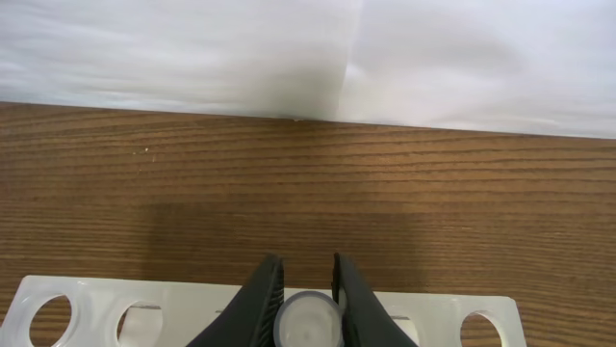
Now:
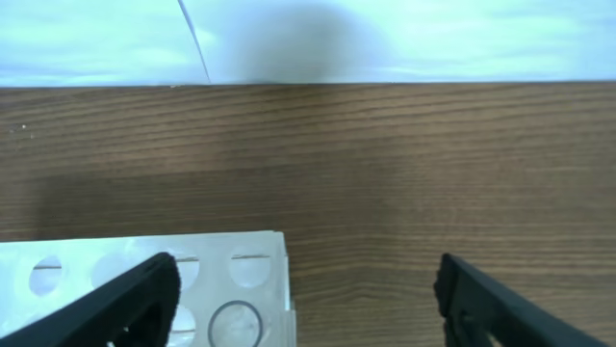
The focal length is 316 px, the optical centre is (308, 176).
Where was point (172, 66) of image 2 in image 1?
[305, 99]
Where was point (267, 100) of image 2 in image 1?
[394, 142]
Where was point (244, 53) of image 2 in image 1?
[385, 92]
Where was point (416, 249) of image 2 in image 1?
[587, 328]
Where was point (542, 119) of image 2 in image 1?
out of view
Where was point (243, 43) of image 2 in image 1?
[389, 82]
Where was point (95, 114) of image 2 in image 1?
[217, 142]
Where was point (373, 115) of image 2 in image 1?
[510, 166]
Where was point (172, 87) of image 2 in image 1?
[295, 121]
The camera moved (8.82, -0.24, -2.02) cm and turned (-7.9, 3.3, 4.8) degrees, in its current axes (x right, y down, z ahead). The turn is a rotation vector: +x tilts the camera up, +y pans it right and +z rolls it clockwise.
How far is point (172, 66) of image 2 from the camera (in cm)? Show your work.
In image 1: (305, 99)
Lens distortion: small
With the camera's turn undone = (305, 99) rotated by (7.9, -3.3, -4.8) degrees = (278, 52)
Shift in x = 278 - 172 = 106 px
Pixels from centre = 278 - 308 = -30 px
Depth = (focal length * move right - pixels from centre * move ahead) / shift = (316 * 8.82 - (-30) * (-2.02)) / 106 = (2787.12 - 60.6) / 106 = 2726.52 / 106 = 25.7 cm
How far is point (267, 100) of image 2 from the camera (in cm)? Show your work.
In image 1: (394, 142)
Lens distortion: small
With the camera's turn undone = (394, 142) rotated by (7.9, -3.3, -4.8) degrees = (372, 91)
Shift in x = 372 - 267 = 105 px
Pixels from centre = 372 - 308 = 64 px
Depth = (focal length * move right - pixels from centre * move ahead) / shift = (316 * 8.82 - 64 * (-2.02)) / 105 = (2787.12 - (-129.28)) / 105 = 2916.4 / 105 = 27.8 cm
